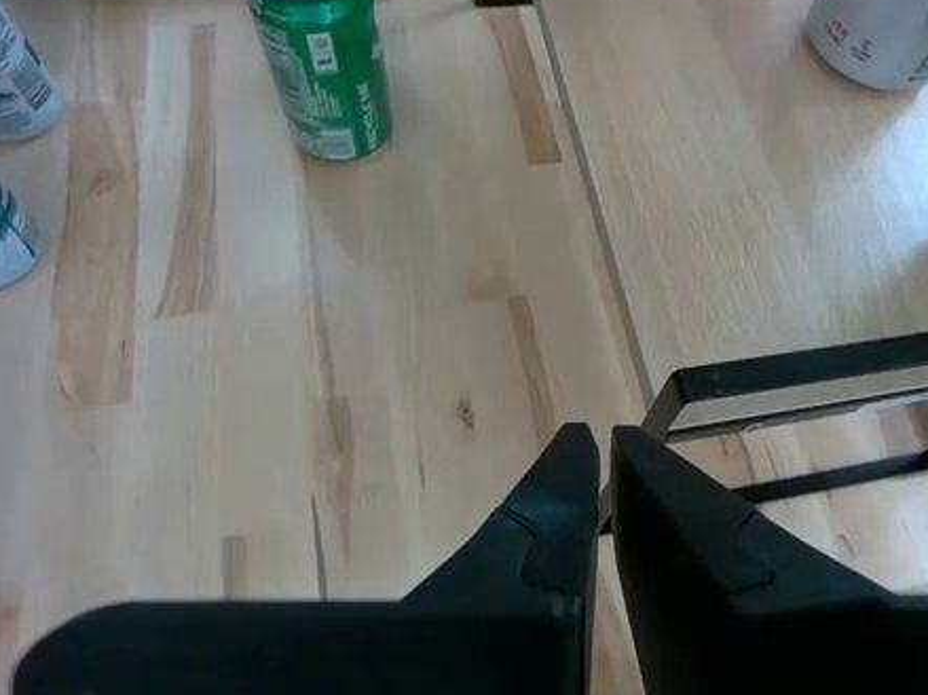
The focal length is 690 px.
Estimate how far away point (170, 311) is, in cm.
38.4
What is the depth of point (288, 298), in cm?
39.4
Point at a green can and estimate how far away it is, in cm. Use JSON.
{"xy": [309, 1], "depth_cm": 33.6}
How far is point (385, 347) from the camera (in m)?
0.387
